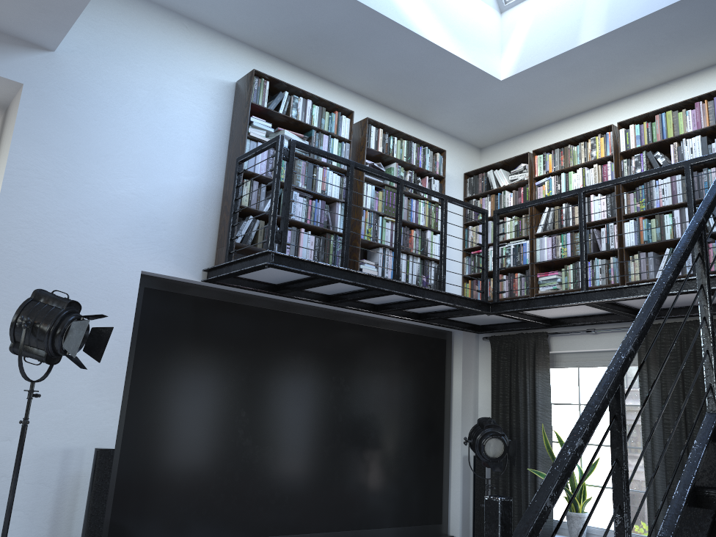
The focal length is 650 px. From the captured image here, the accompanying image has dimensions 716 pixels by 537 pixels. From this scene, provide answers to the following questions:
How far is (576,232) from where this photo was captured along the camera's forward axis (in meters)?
5.84

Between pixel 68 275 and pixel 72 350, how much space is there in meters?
1.04

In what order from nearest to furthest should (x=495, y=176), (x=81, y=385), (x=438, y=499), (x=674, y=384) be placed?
(x=674, y=384), (x=81, y=385), (x=438, y=499), (x=495, y=176)

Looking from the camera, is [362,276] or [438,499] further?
[438,499]

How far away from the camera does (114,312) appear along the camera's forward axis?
177 inches

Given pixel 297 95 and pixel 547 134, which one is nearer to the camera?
pixel 297 95

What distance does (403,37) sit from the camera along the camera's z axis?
5.26 meters

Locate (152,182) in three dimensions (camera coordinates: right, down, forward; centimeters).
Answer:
(-152, -64, 480)

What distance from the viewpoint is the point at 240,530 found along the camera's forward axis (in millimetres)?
4998

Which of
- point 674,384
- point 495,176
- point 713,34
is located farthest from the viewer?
point 495,176

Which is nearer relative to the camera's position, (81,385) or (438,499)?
(81,385)

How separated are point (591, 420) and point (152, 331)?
3829 mm

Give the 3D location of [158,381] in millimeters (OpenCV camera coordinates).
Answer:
(-1444, 820, 4753)

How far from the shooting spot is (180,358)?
4.88 meters

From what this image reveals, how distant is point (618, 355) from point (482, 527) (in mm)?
5007

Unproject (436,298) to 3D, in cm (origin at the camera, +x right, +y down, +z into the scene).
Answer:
(62, 24, 520)

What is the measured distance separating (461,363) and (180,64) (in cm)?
388

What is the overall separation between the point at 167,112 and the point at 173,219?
838 millimetres

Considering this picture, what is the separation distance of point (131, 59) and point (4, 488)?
3041 mm

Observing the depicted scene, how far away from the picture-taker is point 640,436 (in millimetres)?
5485

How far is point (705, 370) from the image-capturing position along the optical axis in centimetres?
201

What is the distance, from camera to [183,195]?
16.2 ft

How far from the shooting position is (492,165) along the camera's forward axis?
22.2 ft
